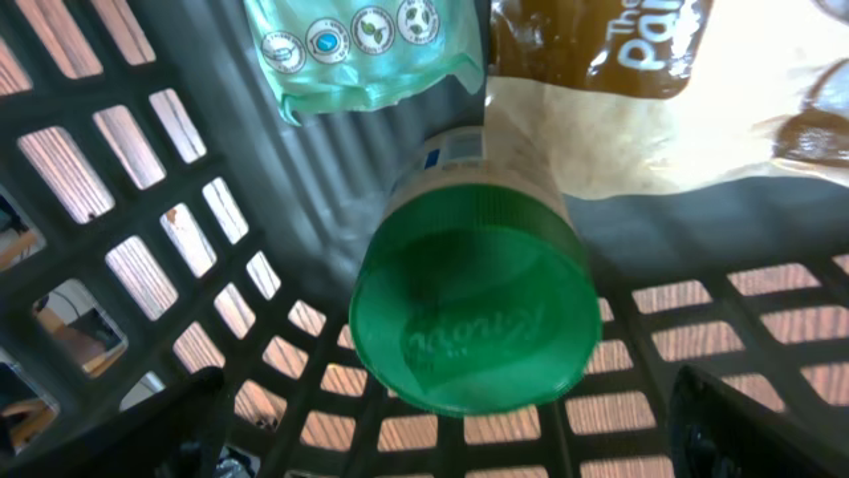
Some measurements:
Report the horizontal and vertical correction that brings the gripper in line with the green lid. Reply in plain English.
Answer:
14 mm to the right and 5 mm up, then it's aligned.
How far ahead, along the approach direction, is the grey slotted basket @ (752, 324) from the gripper fingers? Tell me briefly.
Answer:
Approximately 53 mm.
Need the vertical delta between the gripper's pointing axis and the pale green wipes pack in end-effector coordinates. Tell me briefly.
Answer:
Shift 65 mm up to line up.
For the next grasp on the grey slotted basket, shift left or shift right? Tell me briefly.
Answer:
I'm going with right.
